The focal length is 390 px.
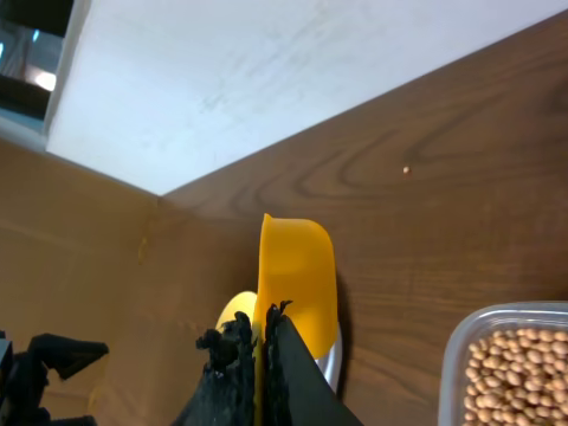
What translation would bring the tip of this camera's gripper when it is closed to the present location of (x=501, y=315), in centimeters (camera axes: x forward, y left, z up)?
(15.1, -14.0, -2.8)

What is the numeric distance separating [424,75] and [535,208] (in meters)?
0.220

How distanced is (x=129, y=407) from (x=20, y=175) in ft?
2.211

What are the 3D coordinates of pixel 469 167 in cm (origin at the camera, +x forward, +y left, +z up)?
(38.2, -17.5, 4.4)

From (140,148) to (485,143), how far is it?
2.356 feet

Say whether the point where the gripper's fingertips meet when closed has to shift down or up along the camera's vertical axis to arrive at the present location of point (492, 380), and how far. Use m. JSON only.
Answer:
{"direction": "down", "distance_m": 0.068}

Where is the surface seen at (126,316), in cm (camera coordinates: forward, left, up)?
(104.6, 44.6, -29.2)

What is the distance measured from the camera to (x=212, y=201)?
843 millimetres

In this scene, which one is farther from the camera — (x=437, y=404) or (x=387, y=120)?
(x=387, y=120)

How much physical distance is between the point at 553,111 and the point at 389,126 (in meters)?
0.175

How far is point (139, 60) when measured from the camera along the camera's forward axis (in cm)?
54.7

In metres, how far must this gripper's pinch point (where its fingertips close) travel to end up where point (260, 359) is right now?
0.018

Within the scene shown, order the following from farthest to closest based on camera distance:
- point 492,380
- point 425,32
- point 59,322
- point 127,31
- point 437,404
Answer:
point 59,322 → point 127,31 → point 425,32 → point 437,404 → point 492,380

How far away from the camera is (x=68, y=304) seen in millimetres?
1001

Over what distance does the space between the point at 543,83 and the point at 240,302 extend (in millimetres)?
372

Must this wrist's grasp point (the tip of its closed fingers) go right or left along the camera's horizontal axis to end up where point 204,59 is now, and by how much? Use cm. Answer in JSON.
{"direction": "left", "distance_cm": 10.1}

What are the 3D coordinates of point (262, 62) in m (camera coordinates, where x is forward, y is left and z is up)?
(0.499, 0.029, 0.197)

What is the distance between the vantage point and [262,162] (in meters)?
0.718

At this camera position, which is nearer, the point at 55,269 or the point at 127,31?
the point at 127,31

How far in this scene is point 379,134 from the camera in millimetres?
495

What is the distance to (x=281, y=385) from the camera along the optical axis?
2.58 inches

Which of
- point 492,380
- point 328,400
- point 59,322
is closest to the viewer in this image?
point 328,400

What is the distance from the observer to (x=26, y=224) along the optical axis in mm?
972

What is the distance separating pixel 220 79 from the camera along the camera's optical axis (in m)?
0.553

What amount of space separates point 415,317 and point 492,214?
11.4cm

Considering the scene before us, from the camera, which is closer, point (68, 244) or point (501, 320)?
point (501, 320)

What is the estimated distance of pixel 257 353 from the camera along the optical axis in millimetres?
81
